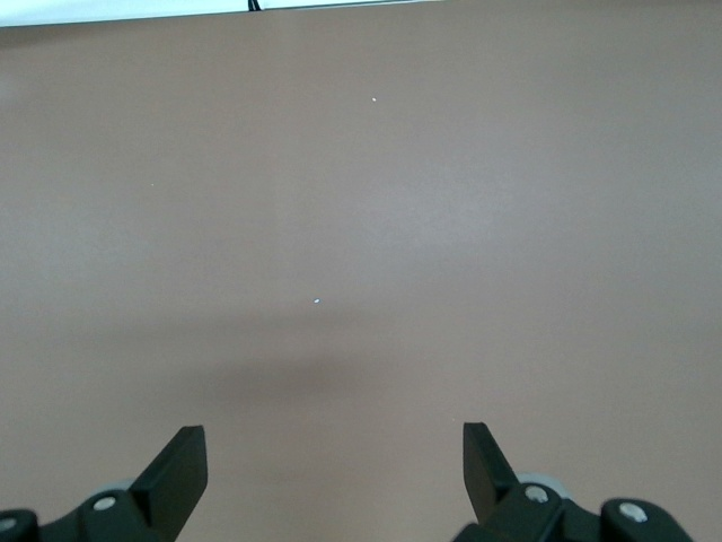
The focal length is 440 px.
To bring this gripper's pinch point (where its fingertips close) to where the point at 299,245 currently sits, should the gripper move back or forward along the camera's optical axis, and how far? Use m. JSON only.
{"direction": "forward", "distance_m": 0.465}

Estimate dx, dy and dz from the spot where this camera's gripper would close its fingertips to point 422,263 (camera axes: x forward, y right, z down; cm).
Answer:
(46.2, 9.4, -7.3)

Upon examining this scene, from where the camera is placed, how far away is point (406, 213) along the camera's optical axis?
62.3 cm

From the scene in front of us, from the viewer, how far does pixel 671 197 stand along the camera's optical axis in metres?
0.611

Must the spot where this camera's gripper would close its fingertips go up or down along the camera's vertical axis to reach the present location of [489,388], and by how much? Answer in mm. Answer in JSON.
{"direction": "down", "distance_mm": 108}

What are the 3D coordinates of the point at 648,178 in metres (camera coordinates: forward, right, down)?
(0.611, 0.401, -0.132)

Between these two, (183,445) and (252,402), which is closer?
(183,445)

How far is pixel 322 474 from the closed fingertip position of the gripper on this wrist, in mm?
537

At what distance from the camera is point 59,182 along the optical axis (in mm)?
633

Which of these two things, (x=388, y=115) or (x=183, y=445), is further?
(x=388, y=115)

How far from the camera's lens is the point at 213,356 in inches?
25.15

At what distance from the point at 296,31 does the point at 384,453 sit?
2.038ft

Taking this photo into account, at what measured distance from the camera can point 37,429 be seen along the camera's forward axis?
2.130 feet

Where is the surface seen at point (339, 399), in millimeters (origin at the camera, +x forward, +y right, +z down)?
(637, -36, 184)

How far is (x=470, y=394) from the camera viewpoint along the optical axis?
631mm

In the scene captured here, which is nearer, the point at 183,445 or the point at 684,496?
the point at 183,445

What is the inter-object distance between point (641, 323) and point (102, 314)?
0.785m

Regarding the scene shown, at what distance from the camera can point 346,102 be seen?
0.618 metres

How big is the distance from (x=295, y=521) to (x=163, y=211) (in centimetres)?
49.7

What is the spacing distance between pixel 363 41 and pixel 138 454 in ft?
2.258

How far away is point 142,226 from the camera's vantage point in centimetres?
63.3

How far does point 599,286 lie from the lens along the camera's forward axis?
620 mm

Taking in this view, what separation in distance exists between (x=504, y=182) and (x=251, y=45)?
41.0 centimetres

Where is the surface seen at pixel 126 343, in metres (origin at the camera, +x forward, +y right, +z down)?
(0.641, -0.350, 0.105)

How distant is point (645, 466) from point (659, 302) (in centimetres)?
24.1
